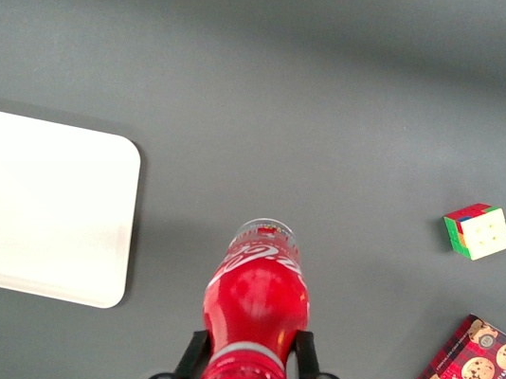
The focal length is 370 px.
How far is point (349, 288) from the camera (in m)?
0.566
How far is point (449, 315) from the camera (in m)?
0.571
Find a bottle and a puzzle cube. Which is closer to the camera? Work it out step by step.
Bottle: at (257, 294), depth ≈ 15.5 cm
Puzzle cube: at (478, 229), depth ≈ 48.7 cm
Comparison: 15.5 < 48.7
Closer to the camera: bottle
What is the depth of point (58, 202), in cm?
54.9
